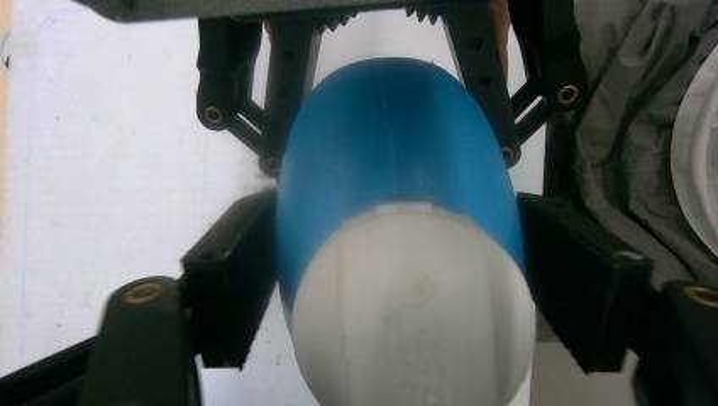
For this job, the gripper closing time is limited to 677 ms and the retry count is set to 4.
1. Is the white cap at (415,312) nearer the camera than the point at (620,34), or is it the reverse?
the white cap at (415,312)
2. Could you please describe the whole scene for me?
A rounded blue object with a white cap-like end sits between the black jaws of two grippers, one at the top of the view and one reaching in from the sides. Beneath it is a pale white surface. On the right there is crumpled grey fabric with part of a round white object at the edge.
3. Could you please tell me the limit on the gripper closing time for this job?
The gripper closing time is limited to 677 ms.
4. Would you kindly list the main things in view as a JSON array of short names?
["blue object with a white cap-like end", "black gripper jaws", "white surface", "grey fabric", "round white object"]
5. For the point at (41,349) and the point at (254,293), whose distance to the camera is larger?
the point at (41,349)
